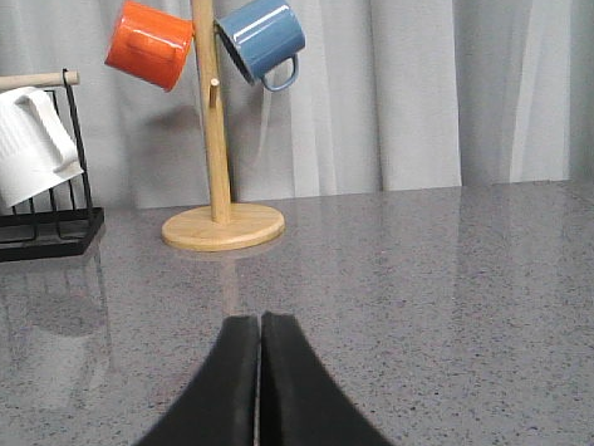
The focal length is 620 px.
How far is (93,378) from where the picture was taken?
39.1 centimetres

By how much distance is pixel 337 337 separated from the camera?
16.83 inches

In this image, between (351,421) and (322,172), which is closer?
(351,421)

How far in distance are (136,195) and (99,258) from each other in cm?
19.2

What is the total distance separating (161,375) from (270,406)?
32.0 cm

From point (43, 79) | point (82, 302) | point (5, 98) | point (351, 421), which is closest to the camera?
point (351, 421)

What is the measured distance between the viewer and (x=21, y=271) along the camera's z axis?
1.924ft

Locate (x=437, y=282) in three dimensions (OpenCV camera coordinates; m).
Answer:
(0.113, 0.047, 0.509)

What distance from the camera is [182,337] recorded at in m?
0.439

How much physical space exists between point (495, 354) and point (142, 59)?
403mm

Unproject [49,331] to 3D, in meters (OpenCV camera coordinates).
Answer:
(-0.187, 0.082, 0.460)

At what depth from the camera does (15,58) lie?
74.0cm

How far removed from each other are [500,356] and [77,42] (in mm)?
606

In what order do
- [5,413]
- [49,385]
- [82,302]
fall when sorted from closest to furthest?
1. [5,413]
2. [49,385]
3. [82,302]

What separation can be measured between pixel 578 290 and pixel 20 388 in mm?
400

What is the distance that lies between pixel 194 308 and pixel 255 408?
402mm

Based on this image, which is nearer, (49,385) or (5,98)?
(49,385)

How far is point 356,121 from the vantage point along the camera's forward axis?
0.763m

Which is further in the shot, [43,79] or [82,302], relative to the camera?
[43,79]

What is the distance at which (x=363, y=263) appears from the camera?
555 mm

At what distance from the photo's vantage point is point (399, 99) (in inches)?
28.87

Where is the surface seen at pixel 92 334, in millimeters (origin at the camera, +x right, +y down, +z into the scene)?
(-151, 82, 450)

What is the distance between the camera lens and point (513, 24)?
0.708 m
